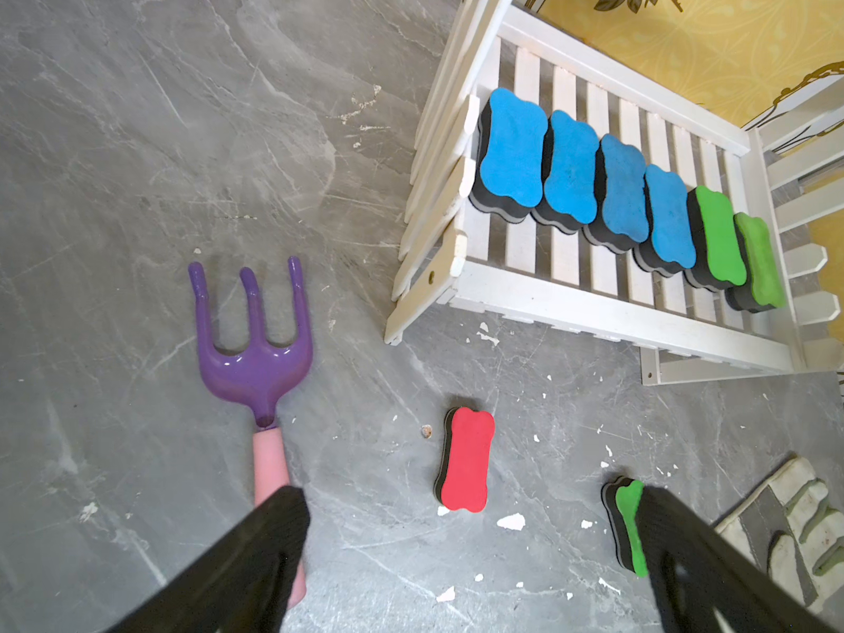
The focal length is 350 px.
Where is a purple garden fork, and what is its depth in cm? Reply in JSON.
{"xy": [255, 376], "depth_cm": 25.1}
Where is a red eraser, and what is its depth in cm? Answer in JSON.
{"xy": [472, 425], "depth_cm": 28.7}
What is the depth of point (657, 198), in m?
0.242
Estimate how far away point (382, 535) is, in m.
0.262
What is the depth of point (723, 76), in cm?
56.8
